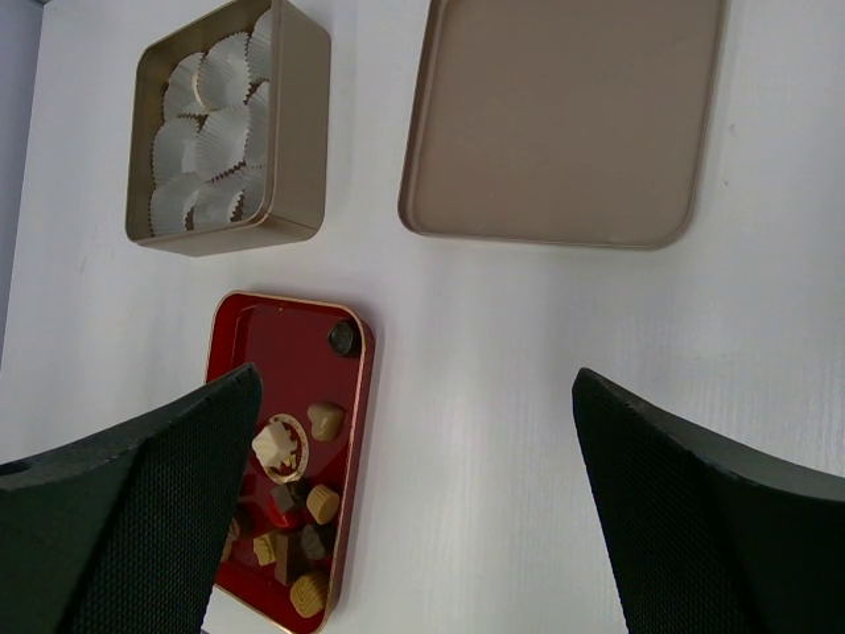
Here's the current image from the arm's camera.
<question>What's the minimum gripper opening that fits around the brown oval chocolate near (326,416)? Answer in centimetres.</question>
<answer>2.5 cm</answer>
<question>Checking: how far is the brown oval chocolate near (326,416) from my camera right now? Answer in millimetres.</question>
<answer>About 376 mm.</answer>
